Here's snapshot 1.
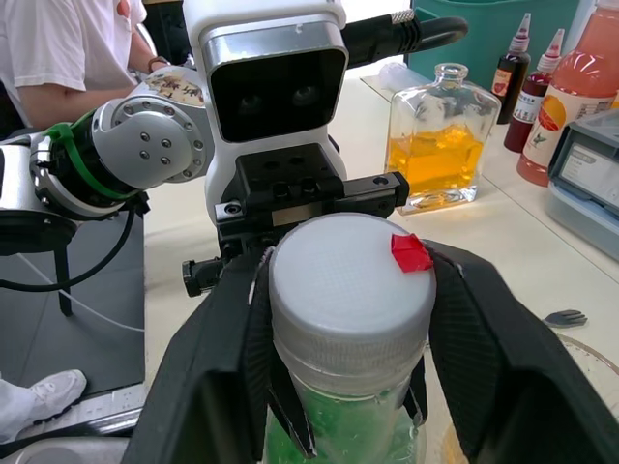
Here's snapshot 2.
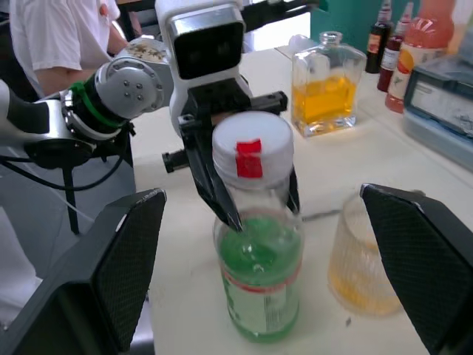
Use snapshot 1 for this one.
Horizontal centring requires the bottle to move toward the left.
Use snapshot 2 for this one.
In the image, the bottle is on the right.
